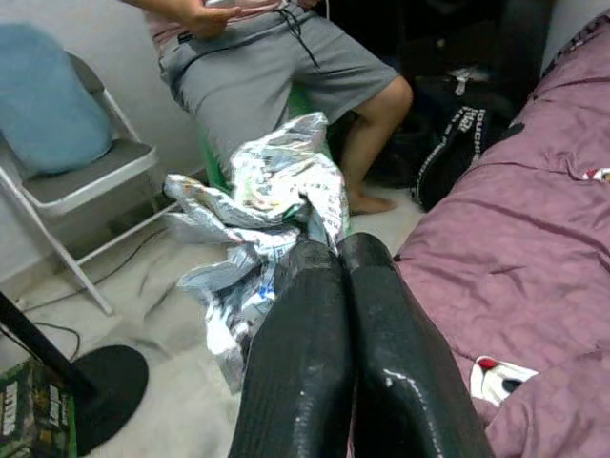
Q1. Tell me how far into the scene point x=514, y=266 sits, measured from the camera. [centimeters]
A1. 47.1

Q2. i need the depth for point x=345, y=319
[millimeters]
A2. 66

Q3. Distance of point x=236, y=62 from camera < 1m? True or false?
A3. True.

